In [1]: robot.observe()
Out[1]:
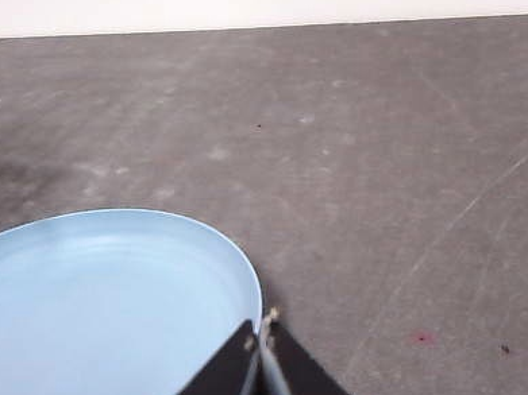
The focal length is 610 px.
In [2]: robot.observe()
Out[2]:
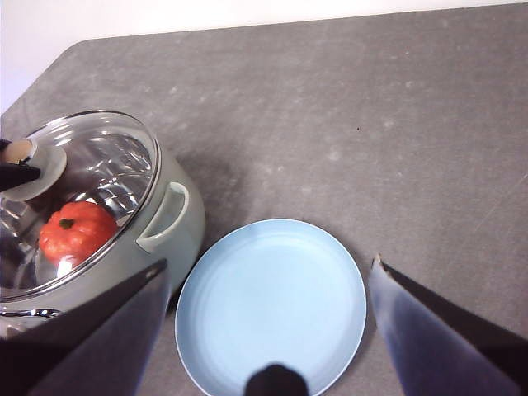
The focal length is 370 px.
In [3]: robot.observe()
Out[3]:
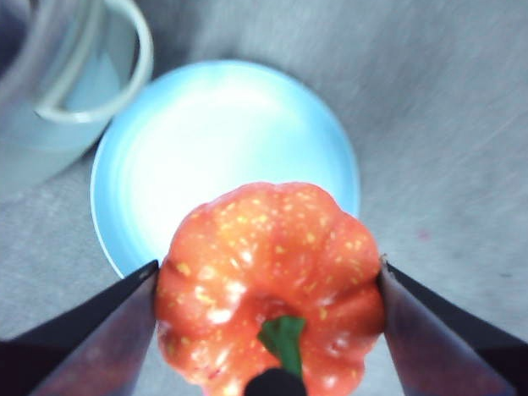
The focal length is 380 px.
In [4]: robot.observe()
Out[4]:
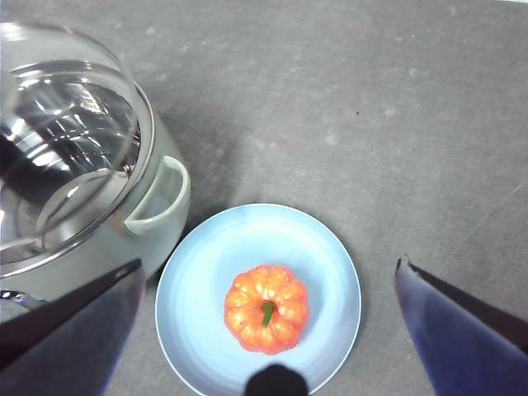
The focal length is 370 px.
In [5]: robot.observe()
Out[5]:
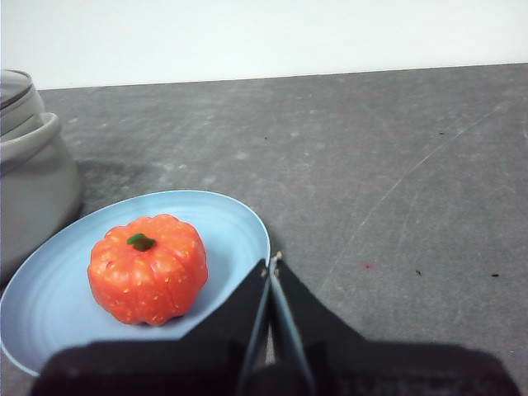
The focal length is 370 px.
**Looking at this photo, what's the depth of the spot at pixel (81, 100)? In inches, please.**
About 29.9 in.

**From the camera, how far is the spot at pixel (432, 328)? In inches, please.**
About 9.5 in.

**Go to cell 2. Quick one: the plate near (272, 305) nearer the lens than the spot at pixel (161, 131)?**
Yes.

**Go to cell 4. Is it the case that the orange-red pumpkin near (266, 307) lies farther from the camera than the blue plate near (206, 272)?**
No.

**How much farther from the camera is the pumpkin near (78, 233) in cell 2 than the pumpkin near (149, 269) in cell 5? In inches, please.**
6.1 in.

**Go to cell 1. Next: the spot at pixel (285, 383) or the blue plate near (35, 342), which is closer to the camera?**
The spot at pixel (285, 383).

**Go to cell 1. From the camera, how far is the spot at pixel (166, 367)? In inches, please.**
About 11.3 in.

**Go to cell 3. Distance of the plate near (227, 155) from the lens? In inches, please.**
About 12.2 in.

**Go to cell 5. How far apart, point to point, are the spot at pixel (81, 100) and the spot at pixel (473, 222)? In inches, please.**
About 29.2 in.

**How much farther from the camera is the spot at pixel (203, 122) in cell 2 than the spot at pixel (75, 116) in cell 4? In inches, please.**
8.6 in.

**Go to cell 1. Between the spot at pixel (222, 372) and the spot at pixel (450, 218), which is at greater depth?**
The spot at pixel (450, 218).

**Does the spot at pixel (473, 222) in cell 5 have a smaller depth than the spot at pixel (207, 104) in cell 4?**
Yes.

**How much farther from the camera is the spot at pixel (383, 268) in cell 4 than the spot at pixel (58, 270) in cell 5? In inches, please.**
2.9 in.

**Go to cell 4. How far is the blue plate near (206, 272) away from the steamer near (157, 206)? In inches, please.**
About 4.1 in.

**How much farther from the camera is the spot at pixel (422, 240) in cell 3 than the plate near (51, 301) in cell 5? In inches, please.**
1.9 in.

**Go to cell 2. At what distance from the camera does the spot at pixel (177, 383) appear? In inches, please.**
About 15.1 in.

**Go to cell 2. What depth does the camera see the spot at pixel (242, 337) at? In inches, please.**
About 15.2 in.

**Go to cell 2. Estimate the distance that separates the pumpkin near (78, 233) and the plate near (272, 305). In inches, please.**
About 8.6 in.

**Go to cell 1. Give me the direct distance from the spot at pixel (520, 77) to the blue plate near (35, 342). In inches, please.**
About 17.6 in.

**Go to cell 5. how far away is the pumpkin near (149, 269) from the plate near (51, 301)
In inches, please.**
About 4.4 in.

